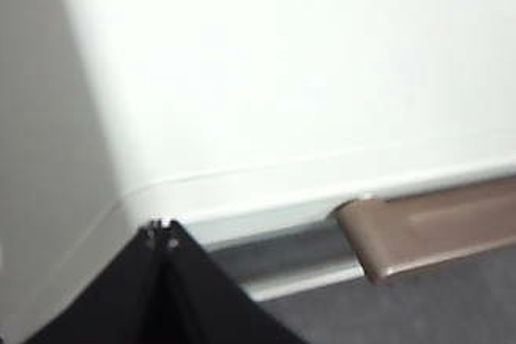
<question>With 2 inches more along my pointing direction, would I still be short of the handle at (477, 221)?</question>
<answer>yes</answer>
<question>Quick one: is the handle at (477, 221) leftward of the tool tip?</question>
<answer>no</answer>
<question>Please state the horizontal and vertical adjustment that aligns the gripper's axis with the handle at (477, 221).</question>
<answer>4.5 inches to the right and 2.4 inches down</answer>
